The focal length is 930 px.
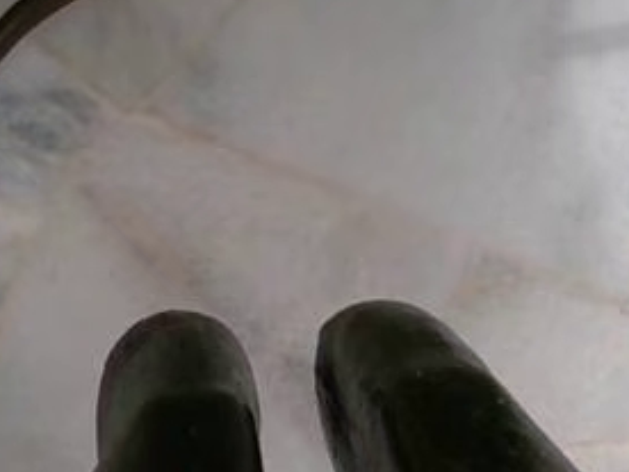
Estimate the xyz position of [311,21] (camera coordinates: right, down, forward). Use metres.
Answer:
(-0.005, -0.162, 0.724)

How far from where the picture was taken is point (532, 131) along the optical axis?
0.704m

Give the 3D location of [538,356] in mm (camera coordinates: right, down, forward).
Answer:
(154, 86, 663)

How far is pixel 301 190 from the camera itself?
0.692 metres

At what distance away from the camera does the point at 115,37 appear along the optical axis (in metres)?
0.718

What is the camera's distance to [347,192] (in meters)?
0.692

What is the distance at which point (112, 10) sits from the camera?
28.48 inches

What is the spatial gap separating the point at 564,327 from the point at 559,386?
42 mm

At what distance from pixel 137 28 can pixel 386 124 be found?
206mm

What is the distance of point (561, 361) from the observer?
66.2 centimetres

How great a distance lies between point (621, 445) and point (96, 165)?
16.75 inches

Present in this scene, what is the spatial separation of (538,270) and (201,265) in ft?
0.790

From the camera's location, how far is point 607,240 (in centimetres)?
68.4

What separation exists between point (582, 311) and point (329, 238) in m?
0.183

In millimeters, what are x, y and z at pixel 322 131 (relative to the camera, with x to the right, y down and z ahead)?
(4, -77, 703)

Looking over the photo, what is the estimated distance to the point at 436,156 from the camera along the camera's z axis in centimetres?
70.0

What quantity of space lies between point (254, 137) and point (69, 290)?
180 millimetres

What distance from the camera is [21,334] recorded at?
0.659 meters
